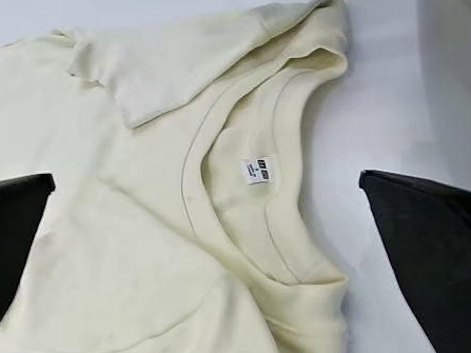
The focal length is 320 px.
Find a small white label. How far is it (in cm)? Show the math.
Position in the image: (257, 171)
Opposite edges: (244, 172), (271, 169)
Apparent size = sqrt((271 - 244)**2 + (172 - 169)**2) = 27 px
Physical size ~ 1.8 cm
Distance = focal length * physical size / apparent size = 320 * 1.8 / 27 = 21.3 cm
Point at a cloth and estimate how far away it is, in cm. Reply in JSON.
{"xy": [178, 282], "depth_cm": 19.6}
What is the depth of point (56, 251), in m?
0.242
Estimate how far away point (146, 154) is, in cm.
25.2
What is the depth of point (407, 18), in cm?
20.9
